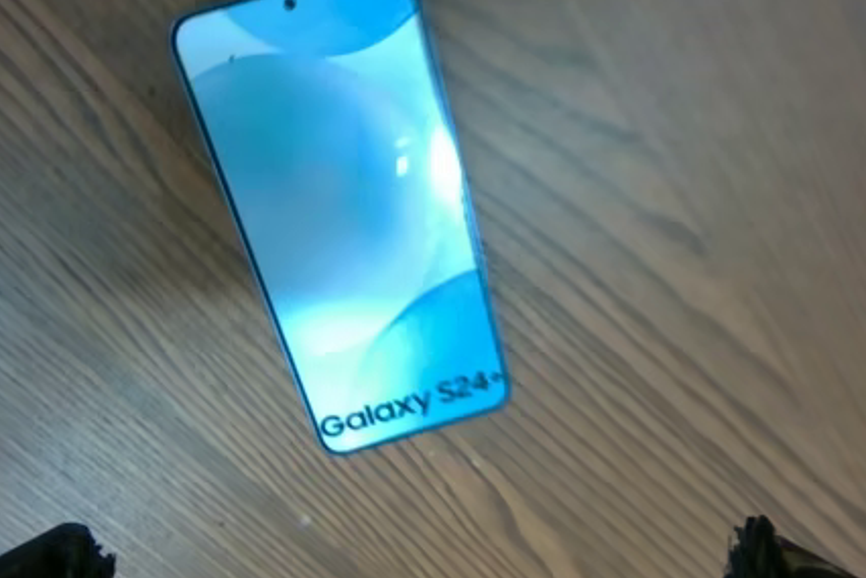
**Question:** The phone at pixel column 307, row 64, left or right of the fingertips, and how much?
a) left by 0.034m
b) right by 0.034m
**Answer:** a

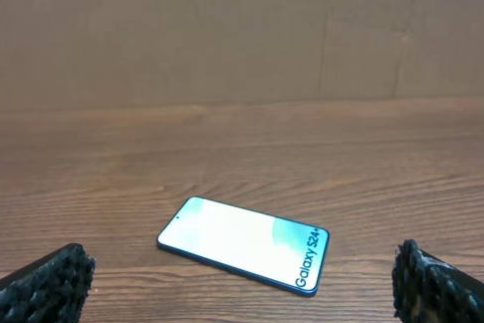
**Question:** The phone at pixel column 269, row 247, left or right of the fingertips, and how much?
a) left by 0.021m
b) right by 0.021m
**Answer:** b

